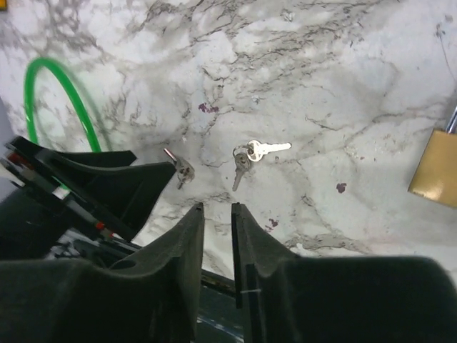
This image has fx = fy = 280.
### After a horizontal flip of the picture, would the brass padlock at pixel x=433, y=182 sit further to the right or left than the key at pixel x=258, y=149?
left

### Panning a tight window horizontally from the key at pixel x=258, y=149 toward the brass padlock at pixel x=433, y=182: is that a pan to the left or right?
right

